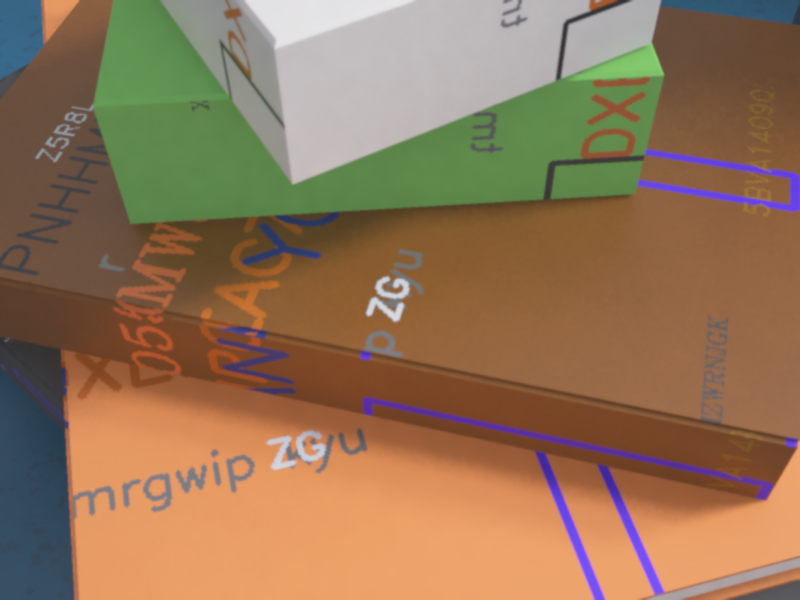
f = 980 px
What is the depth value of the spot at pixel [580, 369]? about 17.5 cm
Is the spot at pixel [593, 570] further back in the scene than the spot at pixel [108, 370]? no
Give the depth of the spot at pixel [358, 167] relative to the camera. about 19.0 cm
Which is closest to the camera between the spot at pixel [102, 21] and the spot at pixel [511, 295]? the spot at pixel [511, 295]
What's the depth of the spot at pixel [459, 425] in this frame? about 18.7 cm
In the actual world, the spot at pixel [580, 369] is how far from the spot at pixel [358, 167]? about 5.7 cm
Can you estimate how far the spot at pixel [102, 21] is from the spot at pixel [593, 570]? about 17.3 cm
